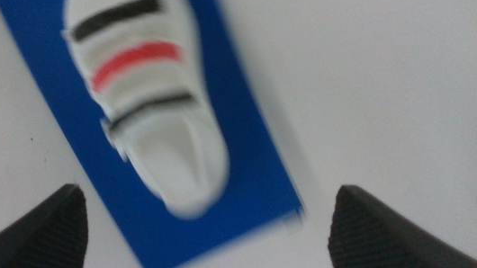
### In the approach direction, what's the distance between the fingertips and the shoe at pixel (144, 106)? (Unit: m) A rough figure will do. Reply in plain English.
In the pointing direction, the distance still to close between the jaws and the shoe at pixel (144, 106) is 0.08 meters.

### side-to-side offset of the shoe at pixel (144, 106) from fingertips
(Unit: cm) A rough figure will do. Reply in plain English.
Measured sideways from the fingers, the position of the shoe at pixel (144, 106) is 3 centimeters left.

